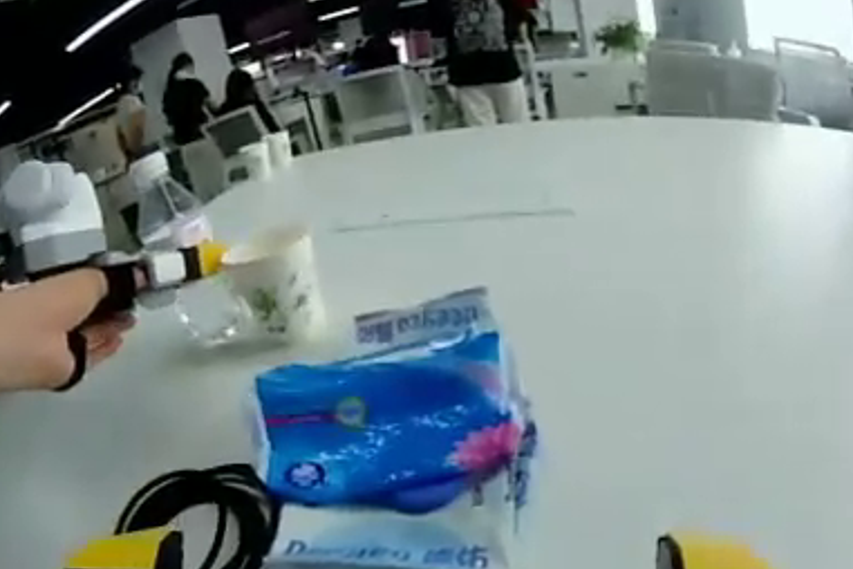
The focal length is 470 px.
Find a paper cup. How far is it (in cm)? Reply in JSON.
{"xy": [269, 269], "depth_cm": 33.1}
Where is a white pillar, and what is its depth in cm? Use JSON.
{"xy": [607, 1], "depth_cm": 407.4}
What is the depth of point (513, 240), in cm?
45.4
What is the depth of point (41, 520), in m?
0.245
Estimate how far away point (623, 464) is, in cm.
21.5
